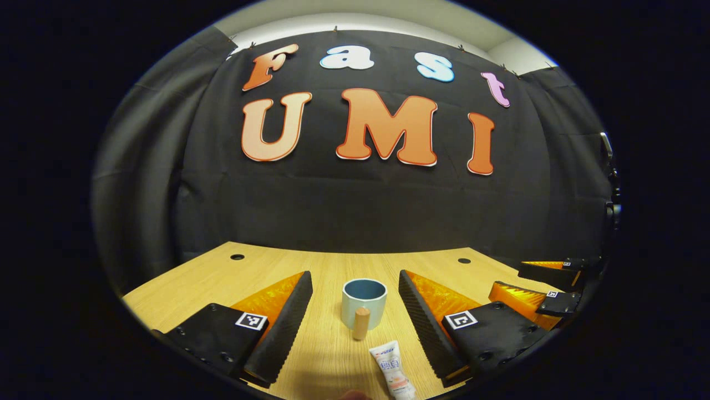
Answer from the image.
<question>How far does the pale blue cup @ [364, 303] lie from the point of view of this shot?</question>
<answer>0.235 m</answer>
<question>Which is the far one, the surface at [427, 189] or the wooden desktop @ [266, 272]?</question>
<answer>the surface at [427, 189]</answer>
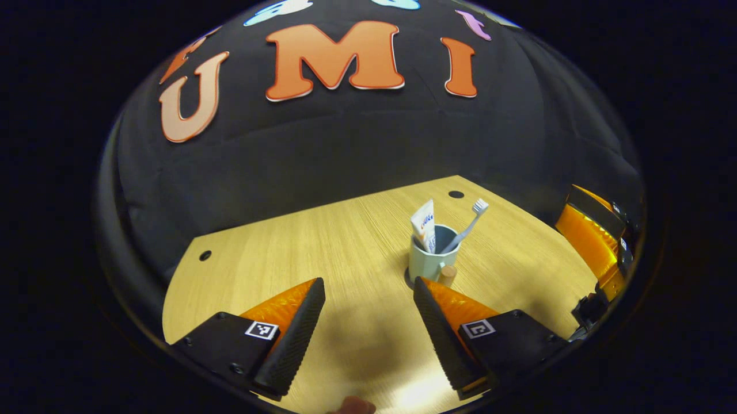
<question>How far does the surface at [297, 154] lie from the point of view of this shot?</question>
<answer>0.394 m</answer>
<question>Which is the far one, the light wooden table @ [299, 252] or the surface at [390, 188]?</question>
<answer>the surface at [390, 188]</answer>
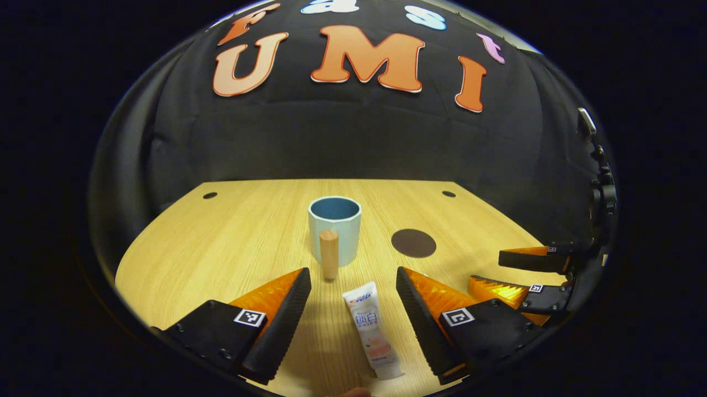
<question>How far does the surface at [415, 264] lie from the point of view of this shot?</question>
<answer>0.258 m</answer>
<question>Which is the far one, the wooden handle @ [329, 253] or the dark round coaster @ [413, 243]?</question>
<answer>the dark round coaster</answer>
